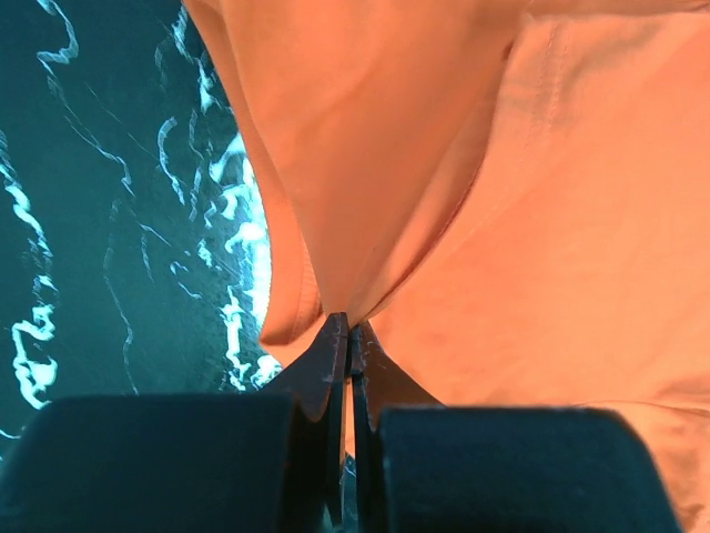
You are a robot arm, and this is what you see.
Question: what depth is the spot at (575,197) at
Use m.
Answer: 0.228

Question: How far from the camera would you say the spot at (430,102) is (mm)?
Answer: 208

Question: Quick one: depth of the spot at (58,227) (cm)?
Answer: 22.1

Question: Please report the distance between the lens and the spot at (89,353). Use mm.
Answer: 247

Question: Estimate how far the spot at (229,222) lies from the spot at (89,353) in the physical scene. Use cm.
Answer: 11.7

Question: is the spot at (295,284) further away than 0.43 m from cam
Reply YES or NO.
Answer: NO

